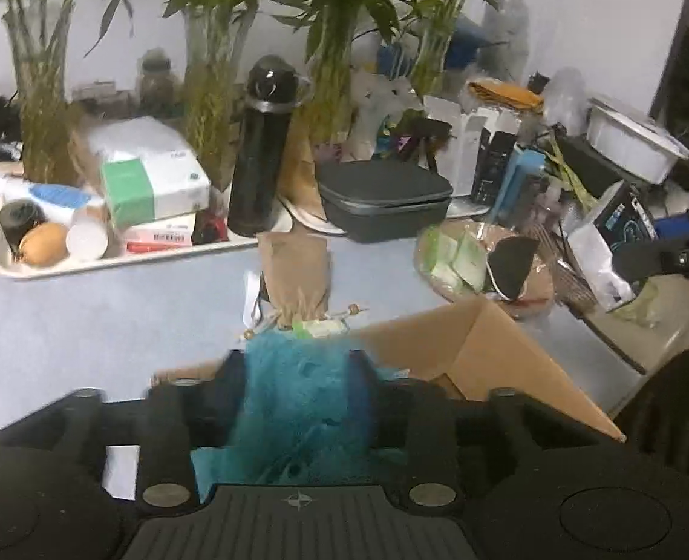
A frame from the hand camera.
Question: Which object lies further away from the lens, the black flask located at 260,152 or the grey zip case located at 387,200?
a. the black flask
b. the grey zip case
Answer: b.

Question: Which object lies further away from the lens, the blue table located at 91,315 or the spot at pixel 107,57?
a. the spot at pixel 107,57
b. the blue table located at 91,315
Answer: a.

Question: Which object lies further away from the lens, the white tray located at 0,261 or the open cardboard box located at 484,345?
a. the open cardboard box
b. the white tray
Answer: b.

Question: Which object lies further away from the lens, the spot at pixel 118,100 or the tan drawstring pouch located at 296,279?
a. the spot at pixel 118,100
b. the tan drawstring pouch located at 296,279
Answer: a.

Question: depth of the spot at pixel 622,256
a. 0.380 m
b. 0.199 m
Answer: b.

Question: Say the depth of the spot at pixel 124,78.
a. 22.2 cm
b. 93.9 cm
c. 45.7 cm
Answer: b.

